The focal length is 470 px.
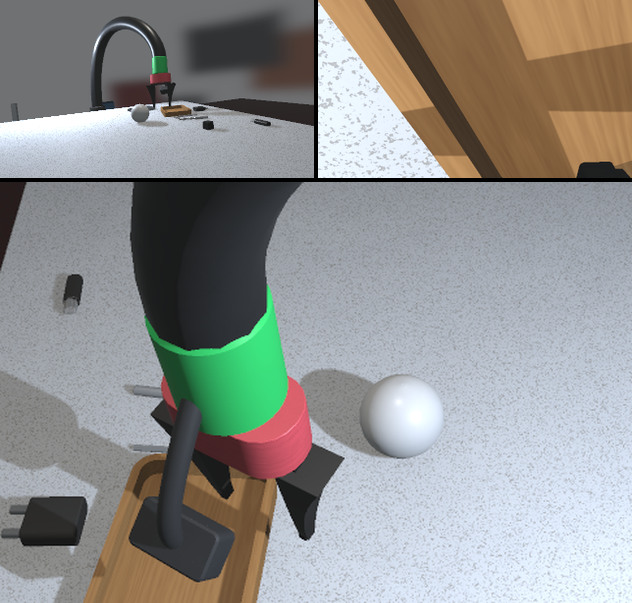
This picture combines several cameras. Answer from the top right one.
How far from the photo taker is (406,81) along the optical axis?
0.088 m

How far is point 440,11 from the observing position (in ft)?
0.320

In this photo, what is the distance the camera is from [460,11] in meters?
0.098

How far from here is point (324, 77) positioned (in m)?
0.108

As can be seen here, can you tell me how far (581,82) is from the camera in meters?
0.116

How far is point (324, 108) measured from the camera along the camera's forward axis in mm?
115

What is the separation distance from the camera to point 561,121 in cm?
12.4
